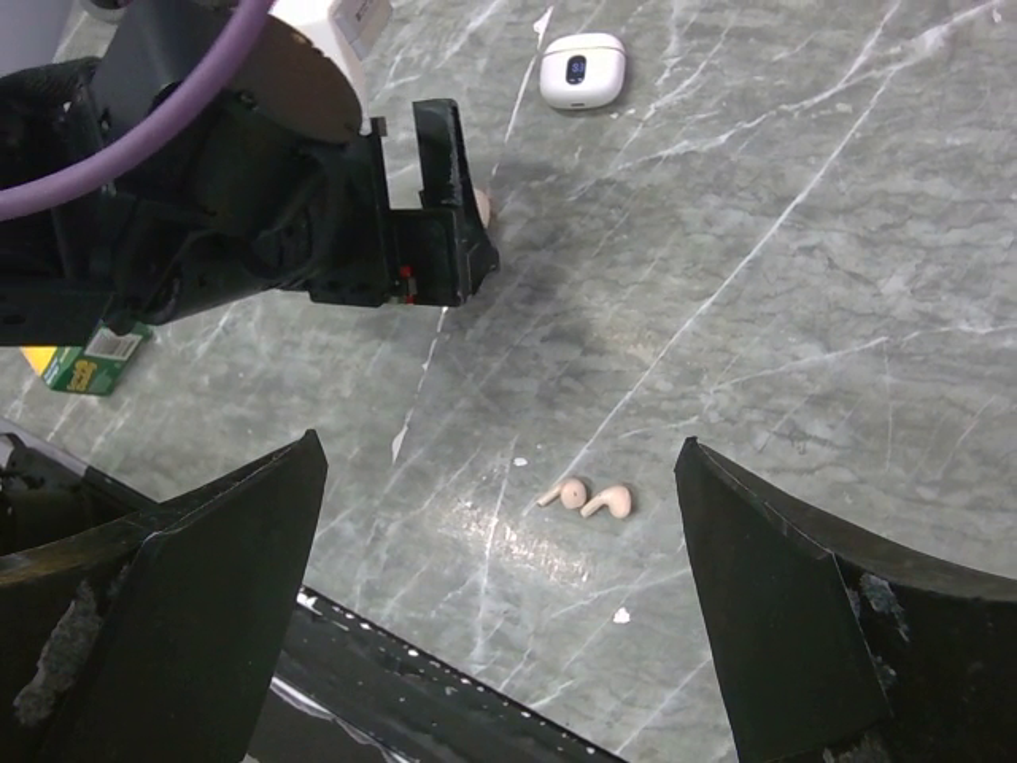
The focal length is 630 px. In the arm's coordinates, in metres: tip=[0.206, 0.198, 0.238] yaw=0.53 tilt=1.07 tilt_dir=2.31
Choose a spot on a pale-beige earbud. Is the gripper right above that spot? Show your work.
Pale-beige earbud: pixel (615, 496)
Where the gripper would land: (659, 468)
Error right in the image ≈ -0.023 m
Error up in the image ≈ -0.016 m
Image right, in the arm's axes = (cos(yaw), sin(yaw)) = (cos(0.53), sin(0.53)) = (0.863, 0.506)
Image up, in the arm's axes = (-sin(yaw), cos(yaw)) = (-0.506, 0.863)
Move = error right * image right + error up * image up = -0.023 * (0.863, 0.506) + (-0.016) * (-0.506, 0.863) = (-0.012, -0.025) m
New position = tip + move = (0.206, 0.198) + (-0.012, -0.025) = (0.194, 0.173) m
Distance to move = sqrt((-0.012)^2 + (-0.025)^2) = 0.028 m
Lined up (within 0.02 m)? 0.028 >= 0.02, so no
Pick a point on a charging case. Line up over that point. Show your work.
Charging case: pixel (583, 64)
Where the gripper would land: (659, 468)
Error right in the image ≈ -0.033 m
Error up in the image ≈ 0.246 m
Image right, in the arm's axes = (cos(yaw), sin(yaw)) = (cos(0.53), sin(0.53)) = (0.863, 0.506)
Image up, in the arm's axes = (-sin(yaw), cos(yaw)) = (-0.506, 0.863)
Move = error right * image right + error up * image up = -0.033 * (0.863, 0.506) + 0.246 * (-0.506, 0.863) = (-0.153, 0.196) m
New position = tip + move = (0.206, 0.198) + (-0.153, 0.196) = (0.053, 0.394) m
Distance to move = sqrt((-0.153)^2 + 0.196^2) = 0.249 m
Lined up already (within 0.02 m)? 0.249 >= 0.02, so no
